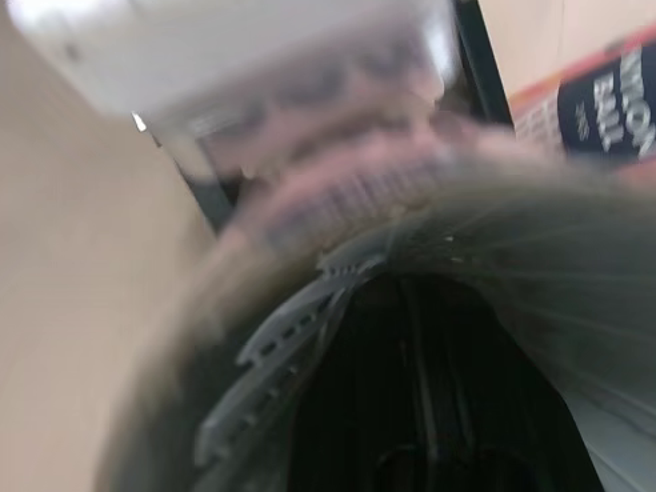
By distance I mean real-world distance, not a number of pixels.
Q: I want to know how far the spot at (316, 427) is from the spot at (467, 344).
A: 2.2 cm
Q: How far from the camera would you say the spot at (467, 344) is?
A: 6.9 cm
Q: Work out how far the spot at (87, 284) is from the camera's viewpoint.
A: 15.0 cm
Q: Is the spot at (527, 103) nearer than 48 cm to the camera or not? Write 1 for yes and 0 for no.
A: 1
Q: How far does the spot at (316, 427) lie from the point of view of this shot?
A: 6.3 cm
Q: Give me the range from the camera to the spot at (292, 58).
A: 5.7 cm
